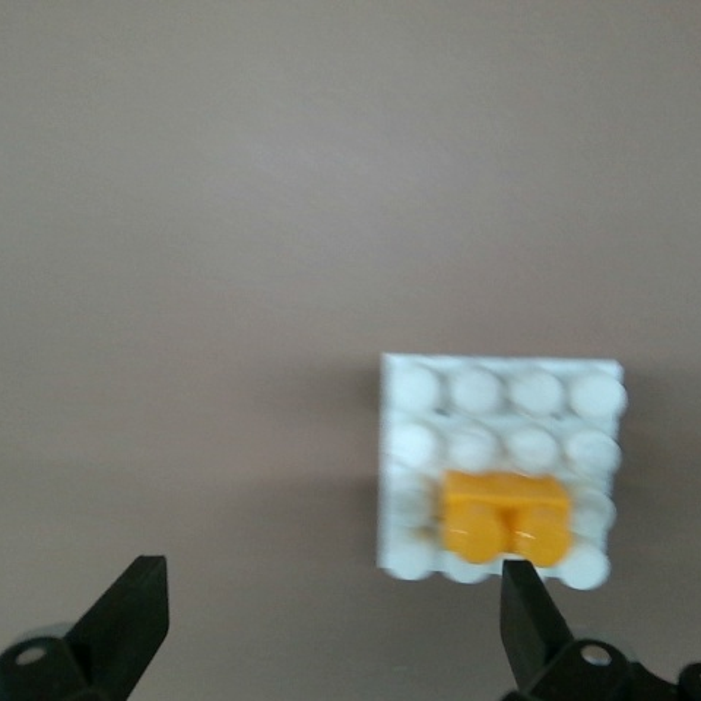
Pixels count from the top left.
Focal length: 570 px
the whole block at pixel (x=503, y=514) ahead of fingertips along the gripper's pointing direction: 4.5 inches
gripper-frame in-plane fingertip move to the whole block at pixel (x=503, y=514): 2.9 inches right, then 1.0 inches down
